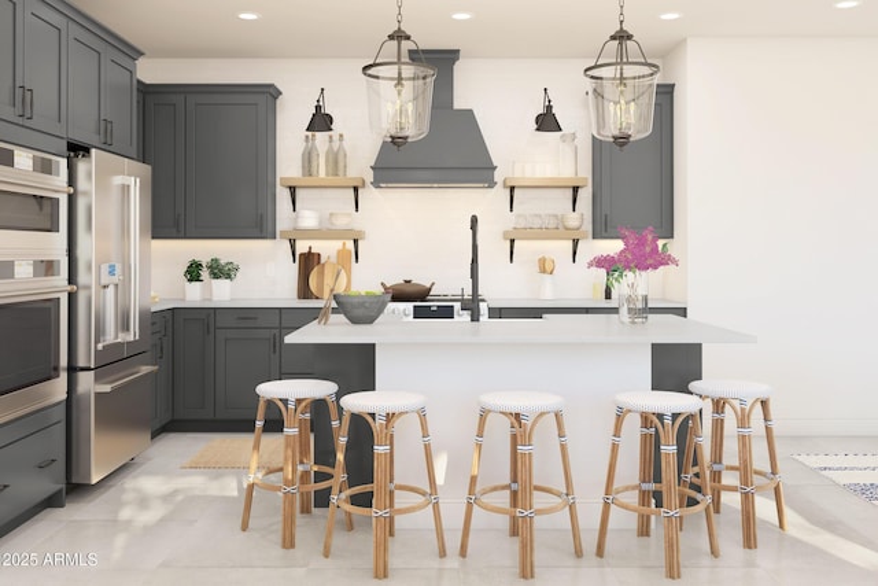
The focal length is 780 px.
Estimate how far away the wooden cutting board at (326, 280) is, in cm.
591.4
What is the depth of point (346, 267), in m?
5.973
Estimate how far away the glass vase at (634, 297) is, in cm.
381.4
